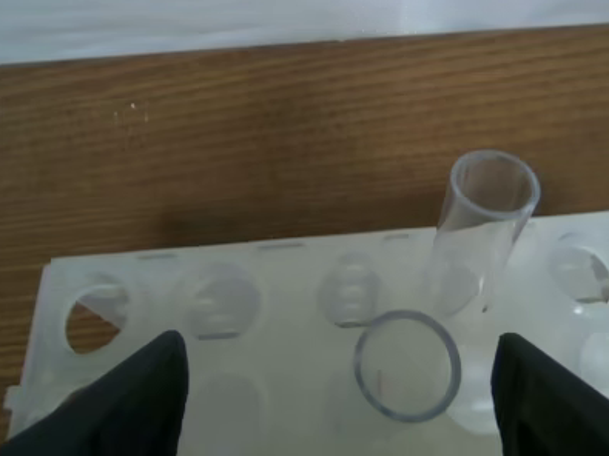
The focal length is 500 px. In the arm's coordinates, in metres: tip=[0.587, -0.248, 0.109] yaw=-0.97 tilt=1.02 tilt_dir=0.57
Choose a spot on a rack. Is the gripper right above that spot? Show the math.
Rack: at (287, 350)
Going straight down, the gripper lands at: (337, 380)
Gap right in the picture ~ -0.012 m
Gap up in the picture ~ 0.006 m
Picture right, in the arm's axes = (cos(yaw), sin(yaw)) = (cos(-0.97), sin(-0.97)) = (0.565, -0.825)
Picture up, in the arm's axes = (-sin(yaw), cos(yaw)) = (0.825, 0.565)
Move = gap right * picture right + gap up * picture up = -0.012 * (0.565, -0.825) + 0.006 * (0.825, 0.565) = (-0.002, 0.013) m
Goal = tip + move = (0.587, -0.248) + (-0.002, 0.013) = (0.585, -0.235) m
Length of the move = sqrt((-0.002)**2 + 0.013**2) = 0.013 m
Lined up (within 0.02 m)? 0.013 < 0.02, so yes
